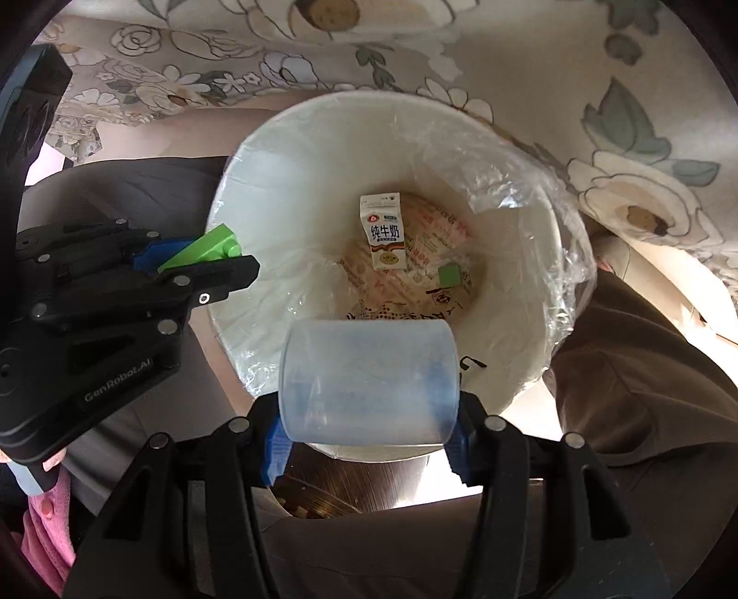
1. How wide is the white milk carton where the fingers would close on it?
1.8 inches.
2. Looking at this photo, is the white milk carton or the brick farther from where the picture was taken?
The white milk carton.
